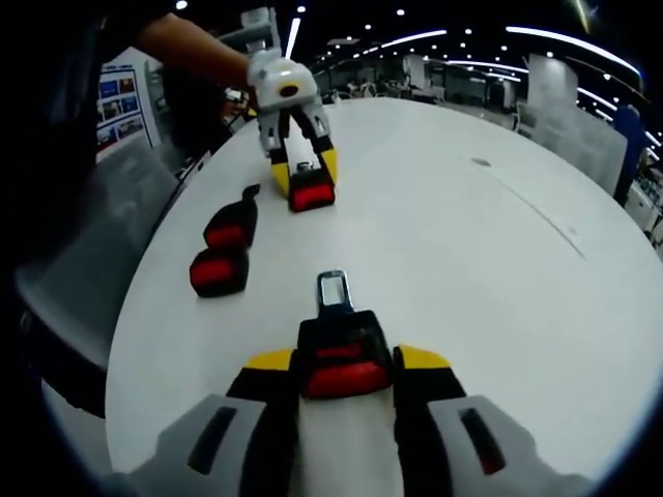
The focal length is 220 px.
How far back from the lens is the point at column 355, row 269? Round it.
Around 17 centimeters.
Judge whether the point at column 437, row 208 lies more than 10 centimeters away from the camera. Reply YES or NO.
YES
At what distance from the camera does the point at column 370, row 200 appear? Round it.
Estimated at 25 centimeters.
